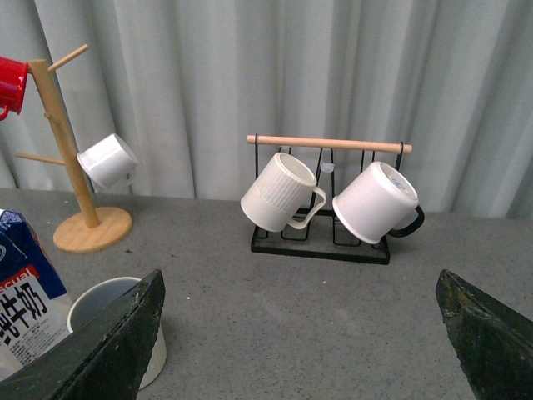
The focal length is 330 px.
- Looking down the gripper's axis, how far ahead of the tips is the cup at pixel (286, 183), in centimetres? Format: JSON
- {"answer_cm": 33.8}
